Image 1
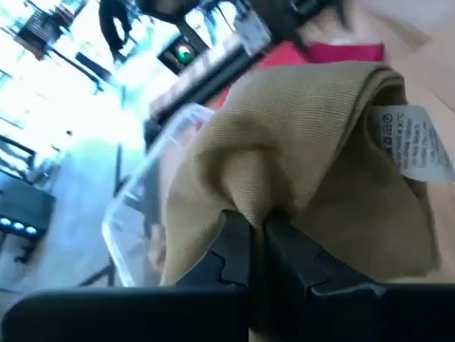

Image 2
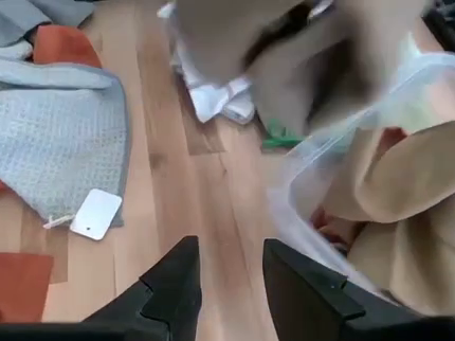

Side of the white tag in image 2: left.
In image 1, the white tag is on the right.
